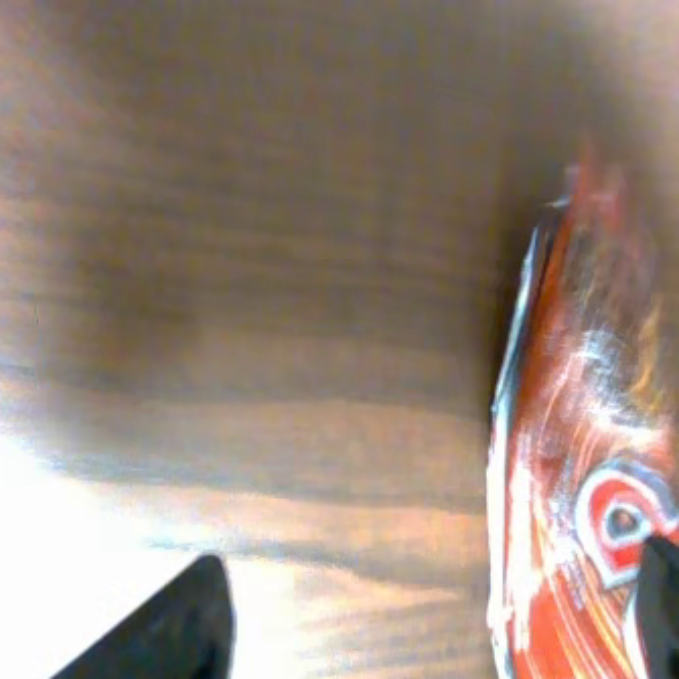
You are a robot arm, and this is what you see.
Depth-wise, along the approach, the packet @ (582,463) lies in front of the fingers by 6.1 centimetres.
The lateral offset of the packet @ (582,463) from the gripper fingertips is 3.9 centimetres to the right.
